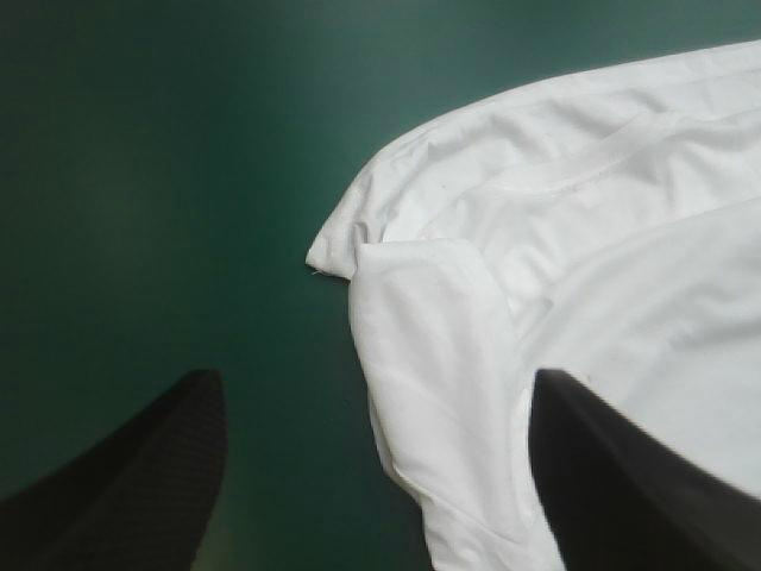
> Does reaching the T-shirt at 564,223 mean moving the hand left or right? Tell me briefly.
From what I can see, right.
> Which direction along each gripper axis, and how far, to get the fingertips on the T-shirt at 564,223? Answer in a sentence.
You'd move 0.135 m to the right, 0.054 m down and 0.297 m forward.
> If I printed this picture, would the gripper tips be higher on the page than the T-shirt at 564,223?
No.
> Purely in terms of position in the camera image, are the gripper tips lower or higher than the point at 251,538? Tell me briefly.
In the camera image, the gripper tips appear higher than the point at 251,538.
